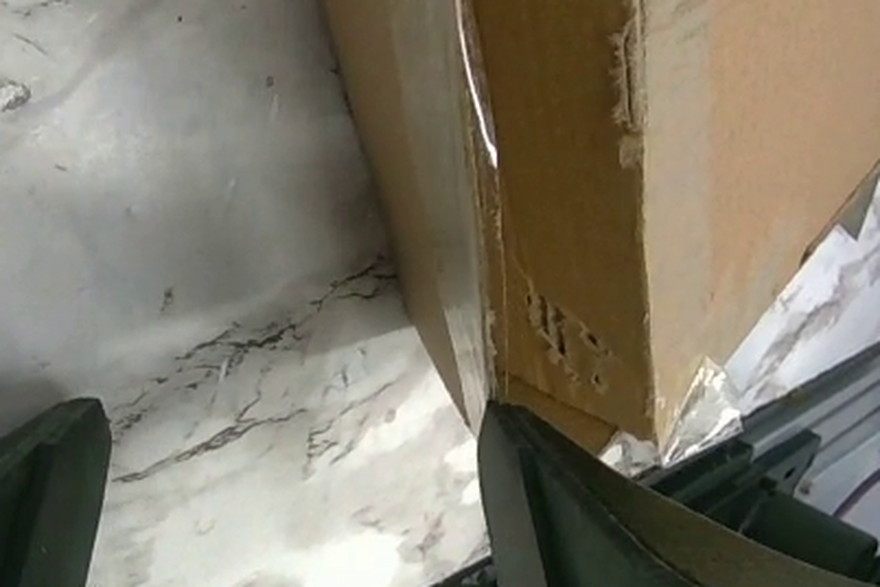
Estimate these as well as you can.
Could you work out how far sideways the hand has to go to line up with the box at column 644, row 14, in millimetres?

right: 47 millimeters

Give the depth of the box at column 644, row 14 relative to the camera. Report lengths in millimetres.

approx. 109 millimeters

